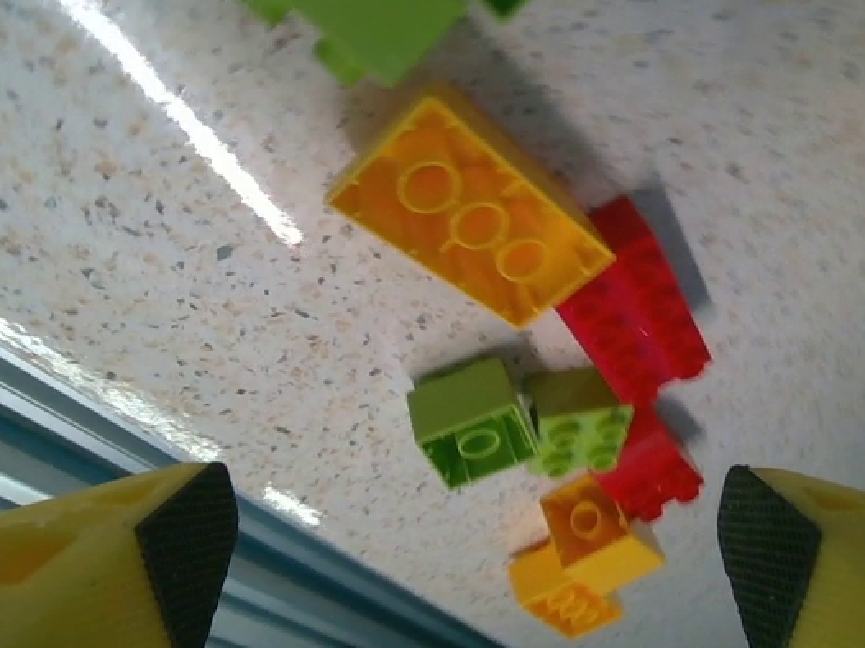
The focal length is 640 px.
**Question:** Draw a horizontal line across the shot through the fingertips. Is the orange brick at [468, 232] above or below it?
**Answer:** above

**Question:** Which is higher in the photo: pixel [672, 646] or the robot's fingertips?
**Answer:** the robot's fingertips

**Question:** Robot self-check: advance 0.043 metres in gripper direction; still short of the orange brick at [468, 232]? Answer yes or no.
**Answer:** yes

